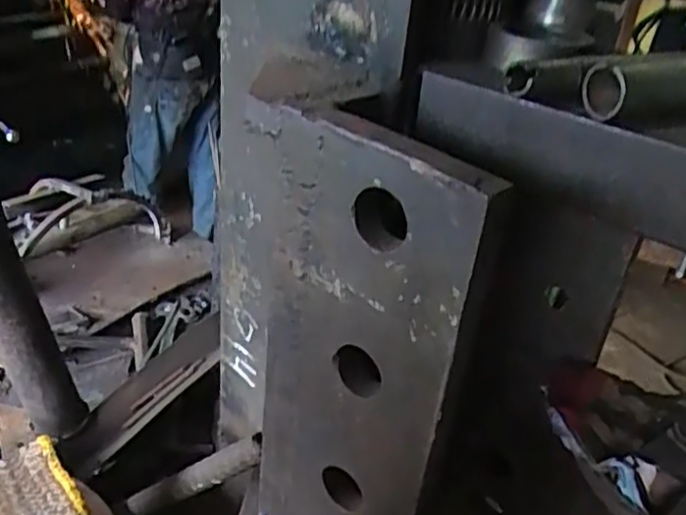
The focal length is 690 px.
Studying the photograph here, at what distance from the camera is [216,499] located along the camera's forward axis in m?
0.68

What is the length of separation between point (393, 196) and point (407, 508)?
0.626 ft

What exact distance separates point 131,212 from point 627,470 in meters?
0.75

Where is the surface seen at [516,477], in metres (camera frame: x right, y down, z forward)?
(0.176, 0.223, 0.698)

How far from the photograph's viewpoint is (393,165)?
12.20 inches

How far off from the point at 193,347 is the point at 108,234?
35.6cm

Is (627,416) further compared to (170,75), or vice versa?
(170,75)

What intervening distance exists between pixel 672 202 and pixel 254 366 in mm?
370

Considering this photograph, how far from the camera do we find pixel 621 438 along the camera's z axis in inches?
21.17

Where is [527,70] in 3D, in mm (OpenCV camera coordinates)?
(89, -90, 332)

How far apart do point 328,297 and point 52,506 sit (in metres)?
0.26

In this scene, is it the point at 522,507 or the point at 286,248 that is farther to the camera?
the point at 522,507

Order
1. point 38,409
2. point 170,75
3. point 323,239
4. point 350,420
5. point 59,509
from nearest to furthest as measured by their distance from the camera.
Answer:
point 323,239 < point 350,420 < point 59,509 < point 38,409 < point 170,75

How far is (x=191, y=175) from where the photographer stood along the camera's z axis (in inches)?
88.53

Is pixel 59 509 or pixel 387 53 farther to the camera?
pixel 59 509

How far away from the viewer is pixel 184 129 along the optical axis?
203.9 centimetres

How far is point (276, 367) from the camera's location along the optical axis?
1.382 ft

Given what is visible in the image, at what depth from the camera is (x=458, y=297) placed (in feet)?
1.01

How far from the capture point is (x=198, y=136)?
206.7 centimetres

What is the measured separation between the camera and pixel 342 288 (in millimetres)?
360

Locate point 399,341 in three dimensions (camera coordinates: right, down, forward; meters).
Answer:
(0.029, 0.042, 0.347)

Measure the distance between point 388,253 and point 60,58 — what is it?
220.2cm

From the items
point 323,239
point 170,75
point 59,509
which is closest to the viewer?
point 323,239
